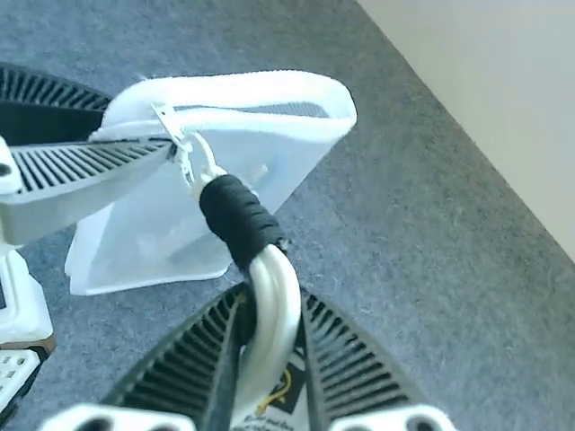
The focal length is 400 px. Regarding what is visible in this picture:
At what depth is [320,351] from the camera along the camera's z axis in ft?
0.317

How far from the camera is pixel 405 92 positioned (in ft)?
1.811

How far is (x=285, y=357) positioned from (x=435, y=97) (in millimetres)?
535

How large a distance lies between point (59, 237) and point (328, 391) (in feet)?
1.079

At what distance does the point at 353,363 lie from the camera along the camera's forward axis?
0.300 feet

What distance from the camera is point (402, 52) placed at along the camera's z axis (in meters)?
0.575

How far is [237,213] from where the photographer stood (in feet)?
0.420

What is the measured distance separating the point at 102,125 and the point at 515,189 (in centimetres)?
50.2

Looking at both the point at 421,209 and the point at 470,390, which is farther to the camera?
the point at 421,209

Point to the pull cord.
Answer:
[238,221]

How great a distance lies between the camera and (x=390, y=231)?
44.2 cm

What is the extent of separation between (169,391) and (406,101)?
52.8 cm

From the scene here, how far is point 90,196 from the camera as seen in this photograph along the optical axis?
0.468 ft

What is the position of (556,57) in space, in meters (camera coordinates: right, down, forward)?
(0.270, -0.166, 0.424)

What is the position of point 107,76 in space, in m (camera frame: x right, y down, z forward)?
(-0.200, -0.145, 0.425)

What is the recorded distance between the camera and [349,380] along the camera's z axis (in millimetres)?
87

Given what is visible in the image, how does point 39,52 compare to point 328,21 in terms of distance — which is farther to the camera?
point 328,21

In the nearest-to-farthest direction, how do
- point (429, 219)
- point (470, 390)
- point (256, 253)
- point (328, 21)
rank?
point (256, 253), point (470, 390), point (429, 219), point (328, 21)
